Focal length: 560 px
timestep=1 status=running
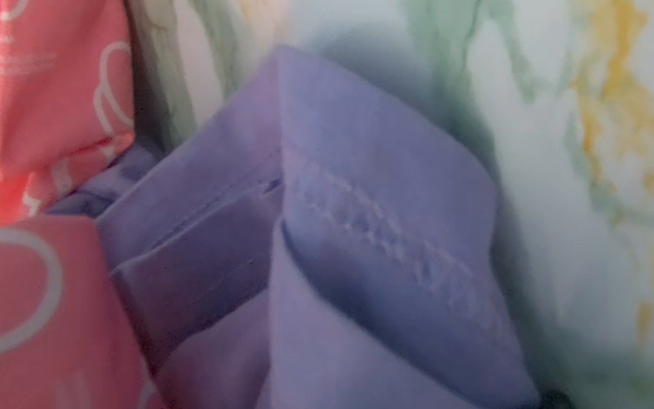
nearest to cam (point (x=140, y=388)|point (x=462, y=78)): point (x=462, y=78)
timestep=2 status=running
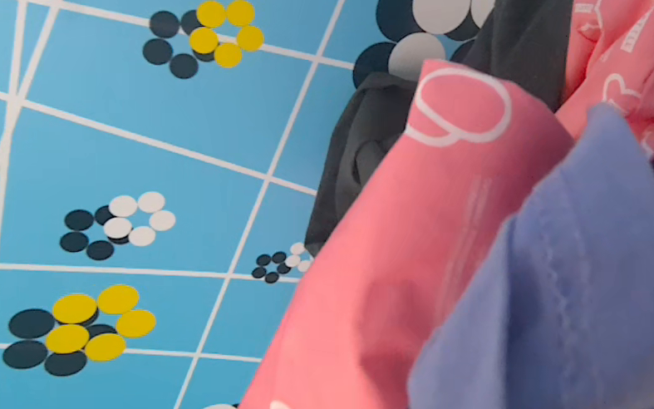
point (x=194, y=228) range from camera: 550 mm
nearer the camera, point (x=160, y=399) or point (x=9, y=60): point (x=9, y=60)
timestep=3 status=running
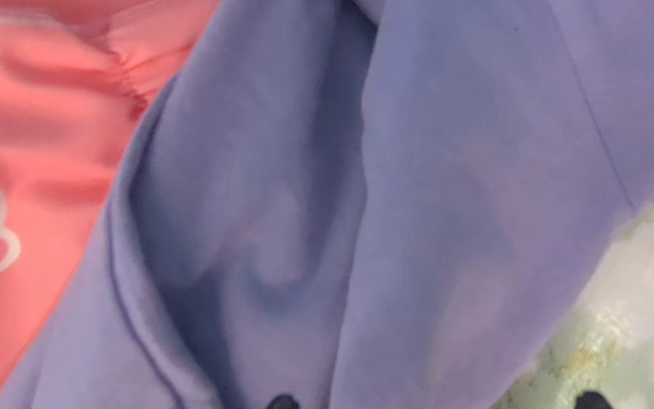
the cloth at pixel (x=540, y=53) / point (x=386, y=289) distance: 58 mm
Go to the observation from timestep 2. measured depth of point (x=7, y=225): 505 mm
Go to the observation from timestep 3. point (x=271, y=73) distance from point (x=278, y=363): 59 mm
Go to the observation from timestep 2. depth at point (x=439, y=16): 474 mm
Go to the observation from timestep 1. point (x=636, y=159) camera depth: 67 mm
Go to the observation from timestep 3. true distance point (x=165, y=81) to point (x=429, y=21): 61 mm
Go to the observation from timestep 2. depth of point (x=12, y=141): 463 mm
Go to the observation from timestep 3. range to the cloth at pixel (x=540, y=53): 114 mm
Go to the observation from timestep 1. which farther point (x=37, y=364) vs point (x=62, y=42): point (x=62, y=42)
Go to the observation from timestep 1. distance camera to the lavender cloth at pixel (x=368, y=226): 84 mm
